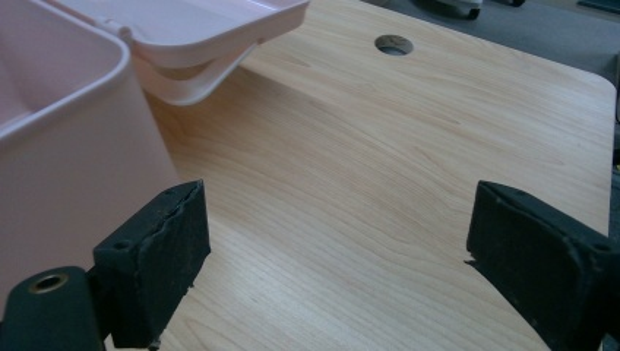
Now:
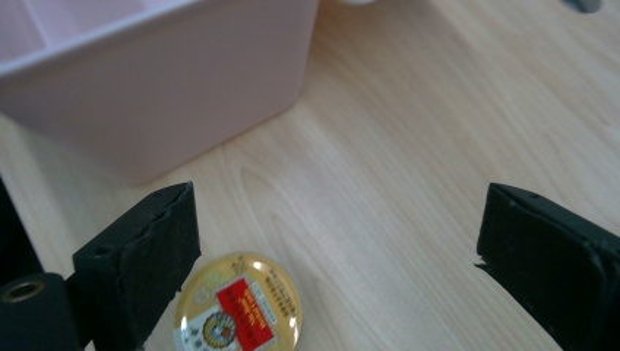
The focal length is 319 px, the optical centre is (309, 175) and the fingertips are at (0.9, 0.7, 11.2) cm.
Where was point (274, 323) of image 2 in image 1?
out of view
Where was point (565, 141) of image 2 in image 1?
[432, 147]
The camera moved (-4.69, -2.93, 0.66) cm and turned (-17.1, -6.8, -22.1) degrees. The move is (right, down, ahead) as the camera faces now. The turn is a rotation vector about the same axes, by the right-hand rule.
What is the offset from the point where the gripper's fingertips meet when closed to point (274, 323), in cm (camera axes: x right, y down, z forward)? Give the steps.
Match in image 1: out of view, so can't triangulate
Depth: about 17.4 cm
Right of the camera = (x - centre x) * depth / focal length = (274 - 309) * 17.4 / 319 = -1.9 cm
Down from the camera = (y - centre y) * depth / focal length = (323 - 175) * 17.4 / 319 = 8.1 cm
From the fingertips = (right, down, depth) - fingertips = (-1.9, 8.1, 17.4) - (0.9, 0.7, 11.2) = (-2.8, 7.4, 6.2) cm
Between the fingers? no
